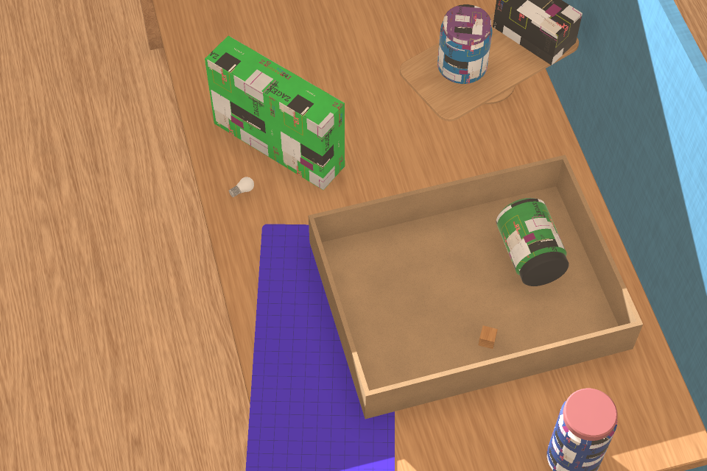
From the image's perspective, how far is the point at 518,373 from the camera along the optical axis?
178.6 cm

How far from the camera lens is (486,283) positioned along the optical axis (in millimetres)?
1881

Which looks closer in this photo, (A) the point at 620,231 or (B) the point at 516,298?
(B) the point at 516,298

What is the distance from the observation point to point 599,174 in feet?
7.019

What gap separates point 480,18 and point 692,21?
1.192 m

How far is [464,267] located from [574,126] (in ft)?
1.471

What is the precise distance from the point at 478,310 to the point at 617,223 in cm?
37.8

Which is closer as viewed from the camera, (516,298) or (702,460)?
(702,460)

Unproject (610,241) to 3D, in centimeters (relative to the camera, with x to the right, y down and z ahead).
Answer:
(38.9, 0.8, 192.8)

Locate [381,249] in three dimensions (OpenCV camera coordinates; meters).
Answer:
(0.043, 0.022, 1.912)

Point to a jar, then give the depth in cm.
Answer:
(582, 431), 159.9 cm

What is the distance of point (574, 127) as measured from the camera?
2209 millimetres

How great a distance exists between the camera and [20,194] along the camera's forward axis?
269.1cm

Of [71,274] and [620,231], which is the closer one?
[620,231]

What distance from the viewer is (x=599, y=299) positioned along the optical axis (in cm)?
186.7

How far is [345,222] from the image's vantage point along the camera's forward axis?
1890mm

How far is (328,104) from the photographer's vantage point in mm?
1860

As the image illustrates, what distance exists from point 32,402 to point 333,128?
3.082 feet
